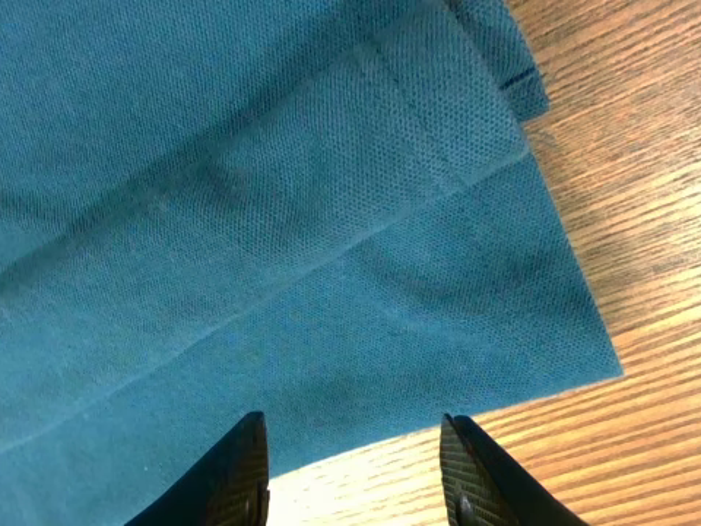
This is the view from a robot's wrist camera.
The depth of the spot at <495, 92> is 4.5 in.
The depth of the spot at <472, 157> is 4.8 in.
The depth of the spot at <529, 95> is 4.7 in.
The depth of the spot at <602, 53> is 4.6 in.
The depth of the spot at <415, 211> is 5.3 in.
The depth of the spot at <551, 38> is 4.6 in.
